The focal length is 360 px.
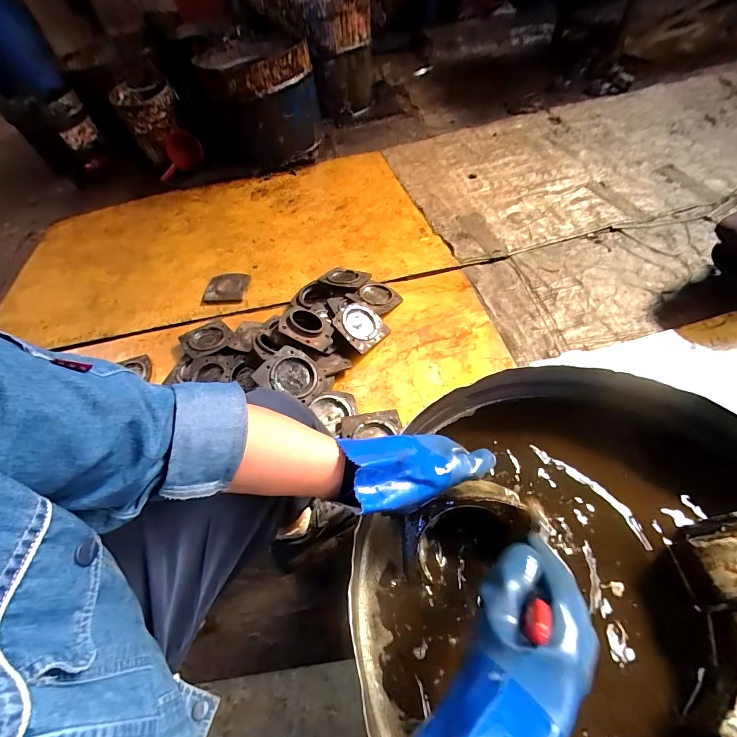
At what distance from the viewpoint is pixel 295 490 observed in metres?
0.366

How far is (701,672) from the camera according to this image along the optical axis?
1.310 feet

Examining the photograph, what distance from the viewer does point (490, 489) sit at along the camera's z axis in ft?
1.567

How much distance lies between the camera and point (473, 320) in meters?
1.173

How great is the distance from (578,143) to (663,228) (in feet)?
3.299

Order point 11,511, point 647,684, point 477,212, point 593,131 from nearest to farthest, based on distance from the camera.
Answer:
1. point 11,511
2. point 647,684
3. point 477,212
4. point 593,131

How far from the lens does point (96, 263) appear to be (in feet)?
5.922

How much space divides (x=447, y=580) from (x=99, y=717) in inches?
14.70

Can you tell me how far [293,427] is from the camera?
0.375 meters

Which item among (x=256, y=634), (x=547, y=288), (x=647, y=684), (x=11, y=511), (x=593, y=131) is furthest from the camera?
(x=593, y=131)

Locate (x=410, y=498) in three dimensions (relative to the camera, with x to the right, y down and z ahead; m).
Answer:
(0.042, 0.130, 0.368)

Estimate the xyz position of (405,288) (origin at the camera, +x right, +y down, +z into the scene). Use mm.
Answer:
(132, -297, 1317)

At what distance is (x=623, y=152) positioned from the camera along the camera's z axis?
191.6cm

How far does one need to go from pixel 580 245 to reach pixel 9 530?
5.483ft

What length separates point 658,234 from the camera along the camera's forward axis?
1.418 m

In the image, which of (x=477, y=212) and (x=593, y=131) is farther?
(x=593, y=131)

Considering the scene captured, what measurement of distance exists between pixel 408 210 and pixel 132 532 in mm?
1736

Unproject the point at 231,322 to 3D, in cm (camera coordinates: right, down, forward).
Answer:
(-50.8, -17.0, 130.9)

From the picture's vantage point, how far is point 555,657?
26.3cm

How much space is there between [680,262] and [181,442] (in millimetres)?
1658

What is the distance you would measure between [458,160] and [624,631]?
251.7 cm

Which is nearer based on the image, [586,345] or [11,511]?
[11,511]
